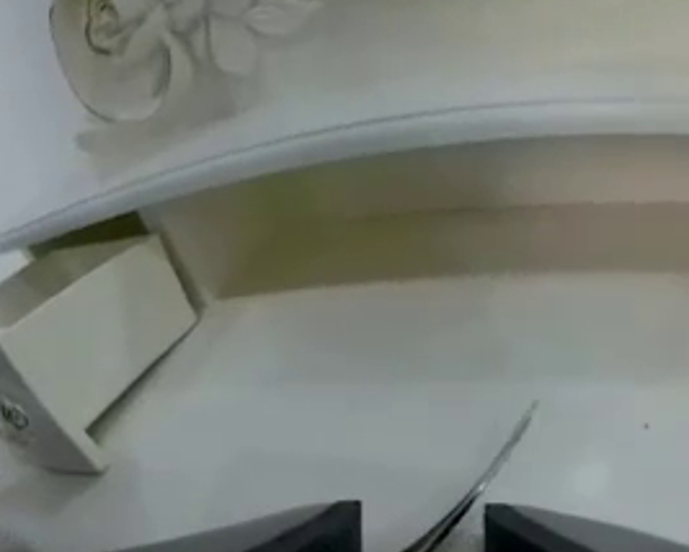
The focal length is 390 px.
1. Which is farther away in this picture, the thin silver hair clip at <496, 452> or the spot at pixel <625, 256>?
The farther one is the spot at pixel <625, 256>.
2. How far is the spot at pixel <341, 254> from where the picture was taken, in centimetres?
The spot at pixel <341, 254> sits about 25.5cm away.
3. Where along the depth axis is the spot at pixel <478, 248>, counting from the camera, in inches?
It's 8.5in away.
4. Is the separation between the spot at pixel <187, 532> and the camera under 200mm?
yes
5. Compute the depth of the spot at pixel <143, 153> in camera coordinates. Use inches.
I'd say 12.2in.
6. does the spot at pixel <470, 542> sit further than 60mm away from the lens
yes
